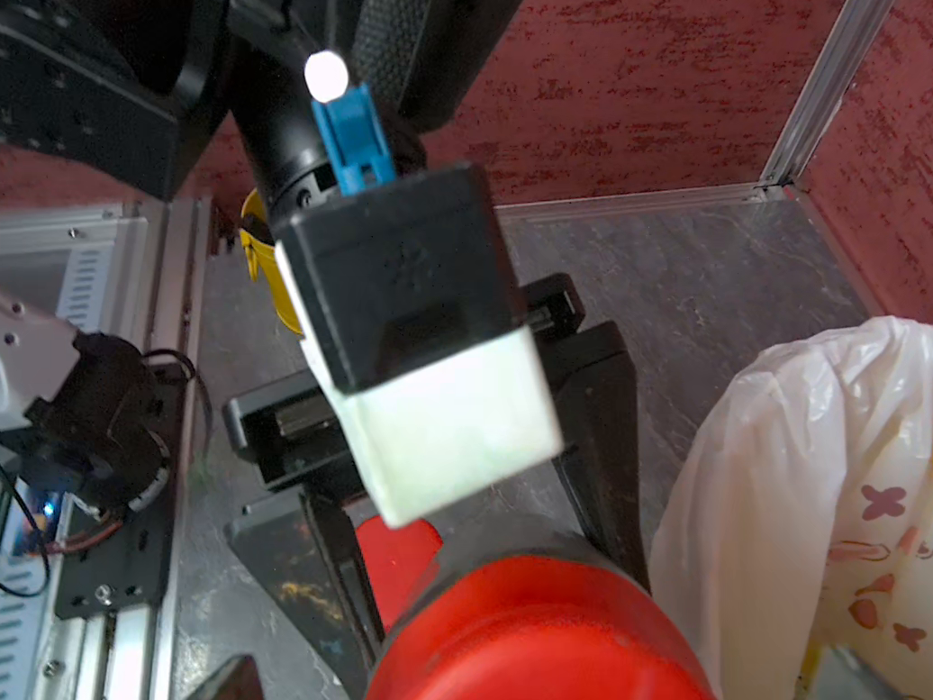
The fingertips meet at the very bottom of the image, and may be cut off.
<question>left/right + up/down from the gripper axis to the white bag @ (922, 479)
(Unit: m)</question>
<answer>0.183 meters to the right and 0.091 meters down</answer>
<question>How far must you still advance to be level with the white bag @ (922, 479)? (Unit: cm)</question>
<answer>17.0 centimeters</answer>
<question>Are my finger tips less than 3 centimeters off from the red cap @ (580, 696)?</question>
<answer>yep</answer>
